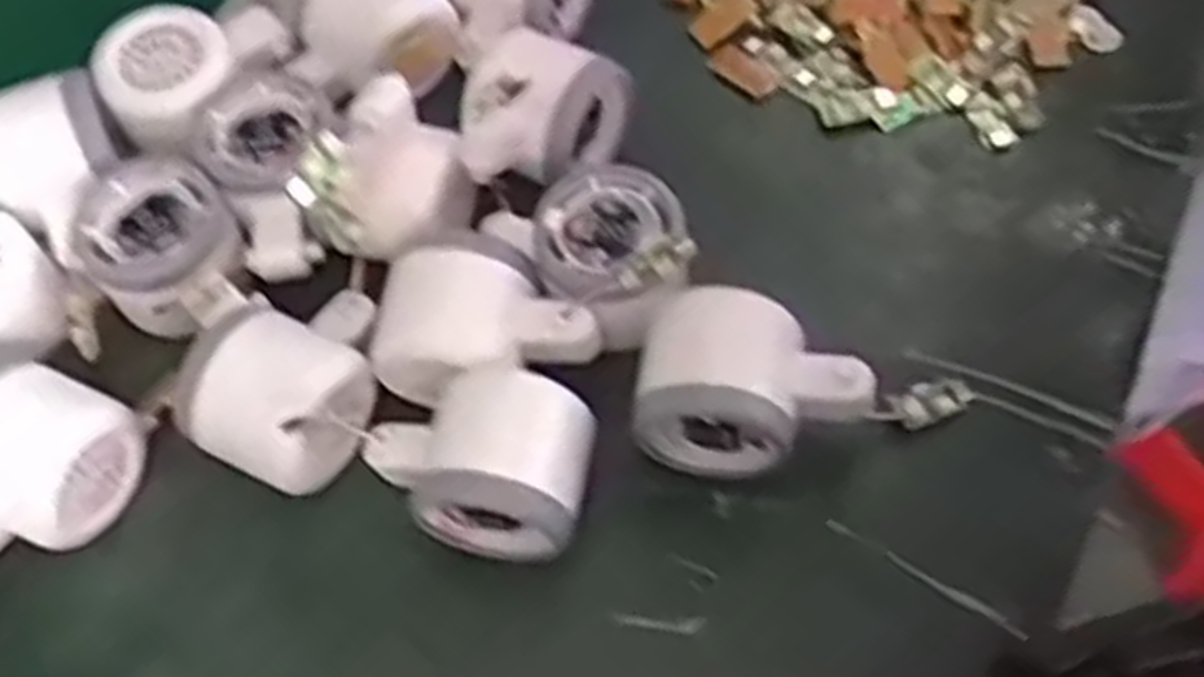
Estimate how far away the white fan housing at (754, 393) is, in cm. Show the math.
Edges: (636, 381), (877, 381)
Actual size ≈ 9.1 cm
Size in the image = 877 - 636 = 241 px
Focal length ≈ 1240 px
Depth = focal length * actual size / size in the image = 1240 * 9.1 / 241 = 46.8 cm
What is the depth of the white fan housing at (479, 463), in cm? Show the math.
Edges: (363, 454), (592, 454)
Actual size ≈ 8.5 cm
Size in the image = 592 - 363 = 229 px
Depth = focal length * actual size / size in the image = 1240 * 8.5 / 229 = 46.0 cm
